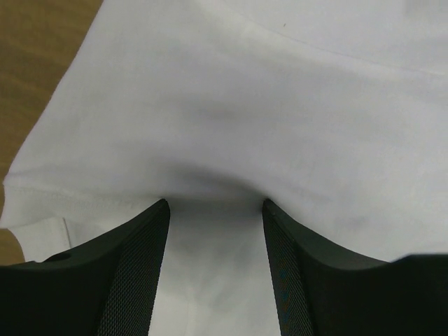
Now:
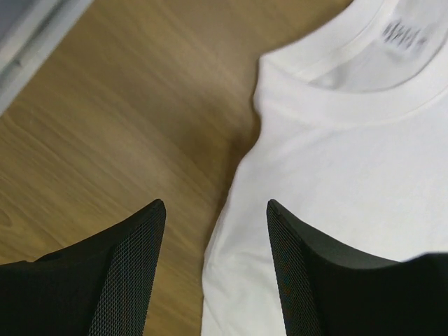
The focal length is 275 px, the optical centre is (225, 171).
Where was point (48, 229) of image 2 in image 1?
out of view
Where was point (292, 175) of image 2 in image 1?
out of view
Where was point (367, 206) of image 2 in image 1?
out of view
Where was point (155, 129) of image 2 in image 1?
out of view
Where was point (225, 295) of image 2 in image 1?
out of view
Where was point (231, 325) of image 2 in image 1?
out of view
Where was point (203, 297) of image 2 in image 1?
out of view
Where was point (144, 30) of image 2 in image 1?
out of view
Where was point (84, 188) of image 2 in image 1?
out of view
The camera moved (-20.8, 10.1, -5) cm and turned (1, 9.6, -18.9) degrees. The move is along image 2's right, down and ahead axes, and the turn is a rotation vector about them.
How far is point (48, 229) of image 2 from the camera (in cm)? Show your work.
Same point in image 1: out of view, so can't triangulate
Estimated depth ≈ 21.6 cm
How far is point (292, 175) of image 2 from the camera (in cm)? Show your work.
Same point in image 1: out of view, so can't triangulate
Estimated depth ≈ 21.3 cm
